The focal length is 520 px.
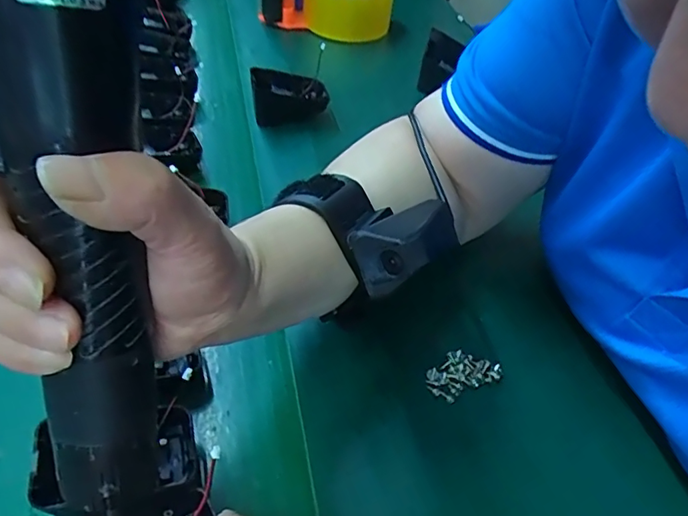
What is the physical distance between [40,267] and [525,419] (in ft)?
0.832

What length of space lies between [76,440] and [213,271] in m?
0.072

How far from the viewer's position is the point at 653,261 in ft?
0.810

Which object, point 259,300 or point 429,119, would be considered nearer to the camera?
point 259,300

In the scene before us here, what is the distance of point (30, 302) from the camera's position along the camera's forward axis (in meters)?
0.145

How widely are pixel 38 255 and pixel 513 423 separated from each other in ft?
0.820

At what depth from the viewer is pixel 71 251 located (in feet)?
0.488

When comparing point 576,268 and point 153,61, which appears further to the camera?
point 153,61

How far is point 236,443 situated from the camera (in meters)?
0.283

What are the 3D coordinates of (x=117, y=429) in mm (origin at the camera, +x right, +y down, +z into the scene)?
(-76, 58, 177)

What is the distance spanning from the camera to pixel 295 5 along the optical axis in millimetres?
622

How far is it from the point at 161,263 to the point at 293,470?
0.515 feet

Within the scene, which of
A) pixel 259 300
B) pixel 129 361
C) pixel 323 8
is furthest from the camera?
pixel 323 8

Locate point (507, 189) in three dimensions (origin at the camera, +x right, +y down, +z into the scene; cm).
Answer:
(10.1, -4.2, 31.8)

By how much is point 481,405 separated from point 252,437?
12.9 cm

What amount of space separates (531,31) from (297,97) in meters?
0.257

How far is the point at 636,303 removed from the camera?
10.30 inches

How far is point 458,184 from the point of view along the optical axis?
12.26 inches

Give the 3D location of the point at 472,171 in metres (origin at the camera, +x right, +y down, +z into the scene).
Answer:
(0.076, -0.051, 0.305)

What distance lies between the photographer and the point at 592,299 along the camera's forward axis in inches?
11.31

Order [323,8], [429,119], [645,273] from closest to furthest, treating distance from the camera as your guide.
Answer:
[645,273] → [429,119] → [323,8]

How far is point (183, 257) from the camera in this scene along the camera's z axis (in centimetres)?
16.3

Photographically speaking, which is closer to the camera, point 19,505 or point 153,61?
point 19,505
